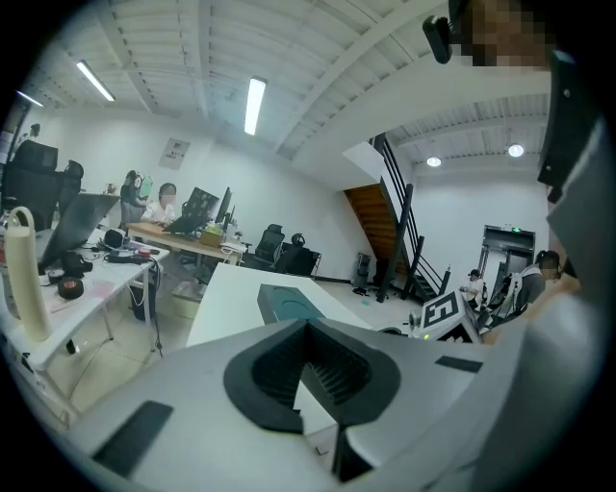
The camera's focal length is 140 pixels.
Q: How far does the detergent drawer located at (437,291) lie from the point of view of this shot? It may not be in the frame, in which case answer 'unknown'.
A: unknown
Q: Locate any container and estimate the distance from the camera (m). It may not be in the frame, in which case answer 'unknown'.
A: (289,306), 0.45 meters
